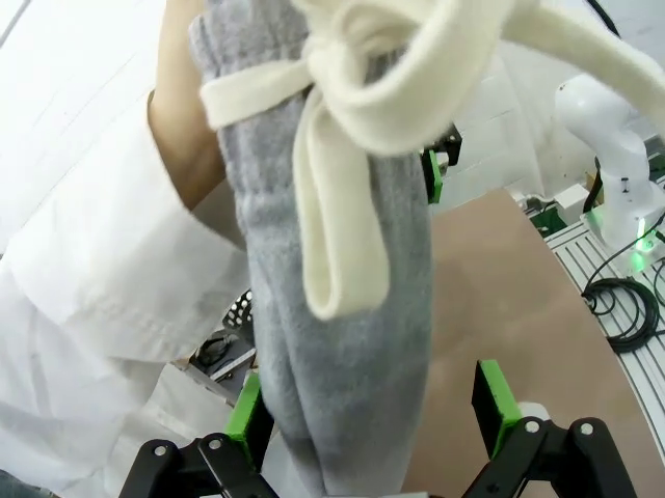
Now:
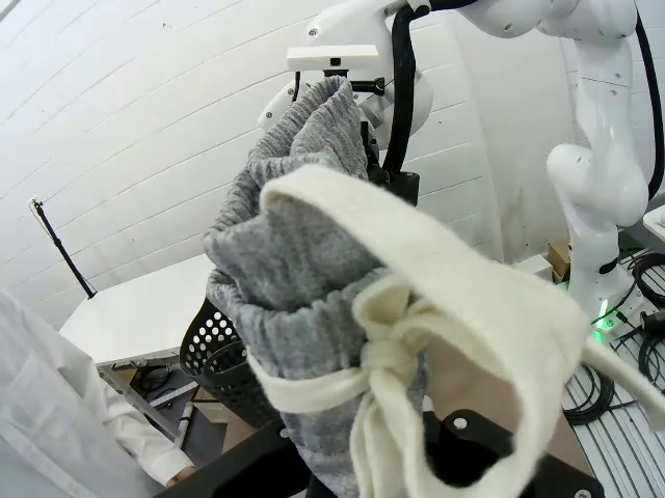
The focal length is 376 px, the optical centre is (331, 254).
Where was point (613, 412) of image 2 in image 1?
[659, 337]
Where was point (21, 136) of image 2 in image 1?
[47, 141]
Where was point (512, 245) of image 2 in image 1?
[551, 177]
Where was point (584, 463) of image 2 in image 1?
[629, 389]
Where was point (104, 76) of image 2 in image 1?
[118, 68]
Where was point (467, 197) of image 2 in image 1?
[498, 132]
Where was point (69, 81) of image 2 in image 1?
[84, 80]
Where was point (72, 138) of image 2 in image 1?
[97, 133]
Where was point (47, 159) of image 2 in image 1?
[77, 157]
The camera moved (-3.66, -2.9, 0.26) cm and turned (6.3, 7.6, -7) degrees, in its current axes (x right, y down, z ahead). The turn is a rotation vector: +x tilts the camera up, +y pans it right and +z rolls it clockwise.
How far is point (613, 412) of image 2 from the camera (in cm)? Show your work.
In image 1: (659, 337)
Lens distortion: too large to triangulate
Estimated depth ~ 53.1 cm
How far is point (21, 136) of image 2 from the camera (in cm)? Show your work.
In image 1: (47, 141)
Lens distortion: too large to triangulate
Estimated depth ~ 144.7 cm
